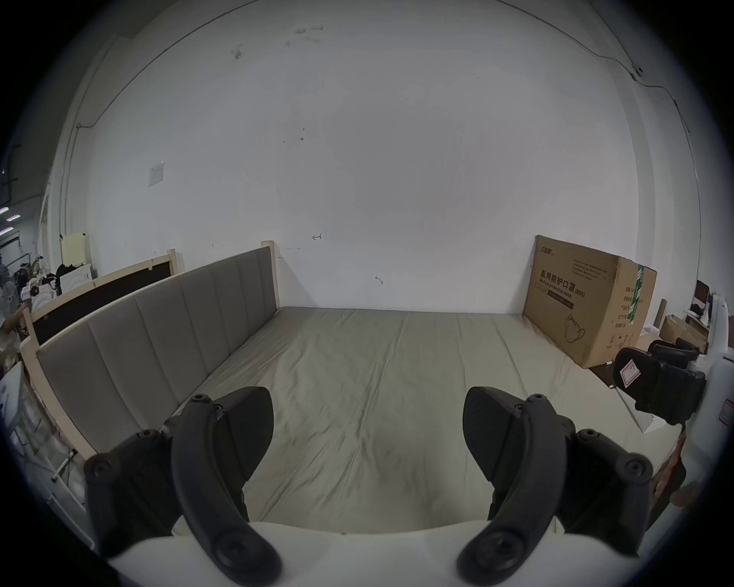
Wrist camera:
Operator: Tell me which of the point at column 288, row 462 and the point at column 226, row 401 sits nearer to the lens. Reply in plain English.
Robot: The point at column 226, row 401, by the look of it.
Operator: How far is the point at column 279, row 363 from where the picture was taken? Answer in a sentence.
Robot: The camera is 707 millimeters from the point at column 279, row 363.
Operator: what depth is the point at column 263, row 235 at
Tell me briefly.
Robot: 1103 millimeters or so.
Operator: The point at column 425, row 467 is how far from the camera? Answer in a sentence.
Robot: I'd say 362 millimeters.
